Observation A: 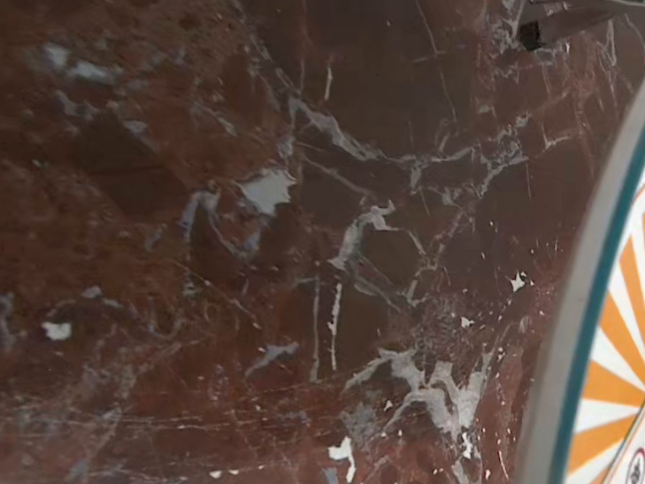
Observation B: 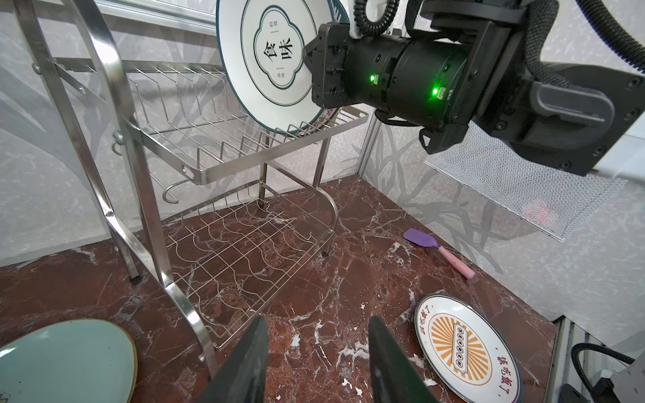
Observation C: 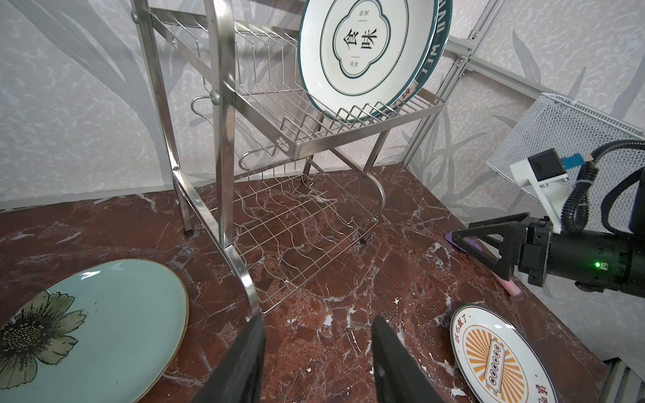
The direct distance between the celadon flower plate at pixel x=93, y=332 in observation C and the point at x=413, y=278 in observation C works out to 22.1 inches.
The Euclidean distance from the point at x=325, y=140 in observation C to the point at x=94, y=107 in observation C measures 18.2 inches.
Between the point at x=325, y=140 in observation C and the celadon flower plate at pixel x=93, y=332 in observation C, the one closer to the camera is the point at x=325, y=140 in observation C.
